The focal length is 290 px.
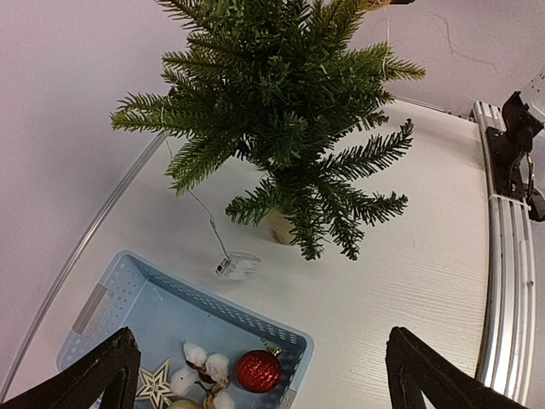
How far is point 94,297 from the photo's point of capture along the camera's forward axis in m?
0.345

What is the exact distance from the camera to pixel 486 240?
0.399 meters

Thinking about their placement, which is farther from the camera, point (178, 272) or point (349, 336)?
point (178, 272)

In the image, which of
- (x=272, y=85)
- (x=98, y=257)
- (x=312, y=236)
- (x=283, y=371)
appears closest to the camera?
(x=272, y=85)

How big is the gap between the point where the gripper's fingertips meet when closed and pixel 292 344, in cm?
27.2

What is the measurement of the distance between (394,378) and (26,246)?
0.573 meters

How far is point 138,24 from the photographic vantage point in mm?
505

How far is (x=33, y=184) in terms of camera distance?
1.296ft

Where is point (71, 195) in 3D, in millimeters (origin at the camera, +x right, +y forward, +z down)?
(-375, 482, -7)

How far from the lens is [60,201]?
1.510 ft

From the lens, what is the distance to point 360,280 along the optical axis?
0.402 meters

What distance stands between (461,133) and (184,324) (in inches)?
26.79

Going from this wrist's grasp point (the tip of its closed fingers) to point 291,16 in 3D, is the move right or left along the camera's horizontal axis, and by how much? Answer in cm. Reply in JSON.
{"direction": "right", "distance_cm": 2.0}

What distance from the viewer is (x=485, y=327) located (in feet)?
1.048

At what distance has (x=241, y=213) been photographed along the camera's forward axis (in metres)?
0.235

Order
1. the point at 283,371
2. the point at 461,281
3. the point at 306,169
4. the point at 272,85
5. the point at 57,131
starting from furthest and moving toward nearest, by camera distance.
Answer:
1. the point at 57,131
2. the point at 461,281
3. the point at 283,371
4. the point at 306,169
5. the point at 272,85

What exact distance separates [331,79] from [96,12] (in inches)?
19.35

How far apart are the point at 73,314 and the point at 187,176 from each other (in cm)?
40.4

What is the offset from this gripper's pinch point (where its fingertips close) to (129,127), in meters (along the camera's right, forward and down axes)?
(-0.089, 0.080, -0.100)

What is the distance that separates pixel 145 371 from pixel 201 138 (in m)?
0.350

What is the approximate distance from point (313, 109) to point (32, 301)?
23.42 inches

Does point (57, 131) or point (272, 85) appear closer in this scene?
point (272, 85)

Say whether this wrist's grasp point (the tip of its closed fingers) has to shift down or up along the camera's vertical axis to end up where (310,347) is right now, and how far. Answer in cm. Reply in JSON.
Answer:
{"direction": "down", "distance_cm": 10.8}

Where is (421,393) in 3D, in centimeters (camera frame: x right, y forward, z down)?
(5.4, 7.3, 6.6)

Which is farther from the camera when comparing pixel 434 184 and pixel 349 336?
pixel 434 184

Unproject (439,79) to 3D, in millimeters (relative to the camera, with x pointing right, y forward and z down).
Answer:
(429, 579, -292)

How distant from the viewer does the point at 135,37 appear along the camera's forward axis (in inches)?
20.24
